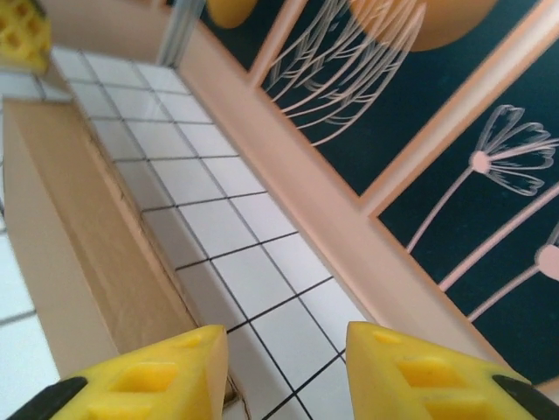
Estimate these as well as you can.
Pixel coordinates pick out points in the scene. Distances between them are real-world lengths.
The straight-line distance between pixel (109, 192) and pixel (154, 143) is 0.346 m.
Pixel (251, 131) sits 0.716 m from the camera.
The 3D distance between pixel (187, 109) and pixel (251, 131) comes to 0.141 m.
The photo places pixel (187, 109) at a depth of 0.712 m.
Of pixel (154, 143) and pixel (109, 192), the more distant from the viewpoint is pixel (154, 143).
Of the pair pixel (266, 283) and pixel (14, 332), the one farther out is pixel (266, 283).
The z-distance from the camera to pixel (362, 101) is 0.551 m.
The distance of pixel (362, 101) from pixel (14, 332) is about 0.527 m.
